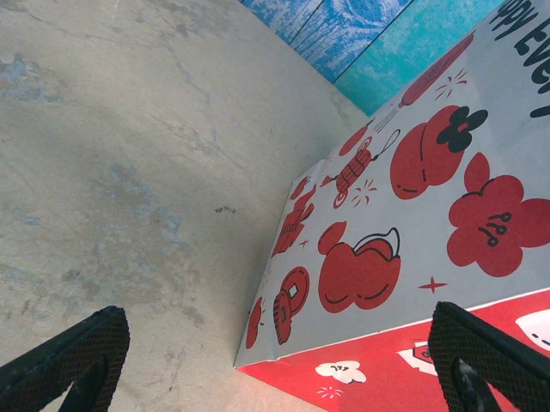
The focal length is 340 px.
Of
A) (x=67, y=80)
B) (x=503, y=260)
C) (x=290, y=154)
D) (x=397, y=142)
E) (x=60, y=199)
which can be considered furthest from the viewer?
(x=290, y=154)

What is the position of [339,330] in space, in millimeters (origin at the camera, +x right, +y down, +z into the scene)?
(33, 65, 173)

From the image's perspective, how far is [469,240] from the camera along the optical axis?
0.427 feet

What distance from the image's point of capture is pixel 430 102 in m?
0.200

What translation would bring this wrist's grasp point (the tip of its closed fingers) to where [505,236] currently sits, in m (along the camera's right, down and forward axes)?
(0.081, -0.022, 0.023)

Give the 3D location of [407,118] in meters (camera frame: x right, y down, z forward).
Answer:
(0.083, -0.056, 0.212)

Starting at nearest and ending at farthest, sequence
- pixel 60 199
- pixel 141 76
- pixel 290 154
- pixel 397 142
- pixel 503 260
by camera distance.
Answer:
pixel 503 260 < pixel 397 142 < pixel 60 199 < pixel 141 76 < pixel 290 154

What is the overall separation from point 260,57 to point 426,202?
379 millimetres

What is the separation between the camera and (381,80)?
21.30 inches

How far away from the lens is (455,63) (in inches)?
7.88

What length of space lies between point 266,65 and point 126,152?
26.0 centimetres

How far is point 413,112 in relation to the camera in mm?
210

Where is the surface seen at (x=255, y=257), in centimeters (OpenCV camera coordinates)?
(-1.9, 4.8, 31.1)

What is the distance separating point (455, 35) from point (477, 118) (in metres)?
0.407

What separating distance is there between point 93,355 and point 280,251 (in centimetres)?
20.6

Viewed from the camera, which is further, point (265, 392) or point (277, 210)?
point (277, 210)

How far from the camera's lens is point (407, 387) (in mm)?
212

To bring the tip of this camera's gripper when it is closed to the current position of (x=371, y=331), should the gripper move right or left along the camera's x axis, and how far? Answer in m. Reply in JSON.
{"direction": "right", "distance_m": 0.044}

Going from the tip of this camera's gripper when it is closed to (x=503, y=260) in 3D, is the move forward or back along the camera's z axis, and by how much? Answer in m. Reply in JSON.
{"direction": "forward", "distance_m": 0.021}

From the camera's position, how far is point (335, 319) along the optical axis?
0.179m

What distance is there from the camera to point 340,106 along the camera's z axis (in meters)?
0.530

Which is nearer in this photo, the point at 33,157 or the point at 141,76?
the point at 33,157

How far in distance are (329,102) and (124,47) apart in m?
0.299

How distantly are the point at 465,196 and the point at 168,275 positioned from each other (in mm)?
208

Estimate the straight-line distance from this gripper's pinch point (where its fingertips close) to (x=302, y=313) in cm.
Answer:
11.7

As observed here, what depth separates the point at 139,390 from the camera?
21.3 centimetres

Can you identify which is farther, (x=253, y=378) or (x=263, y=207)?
(x=263, y=207)
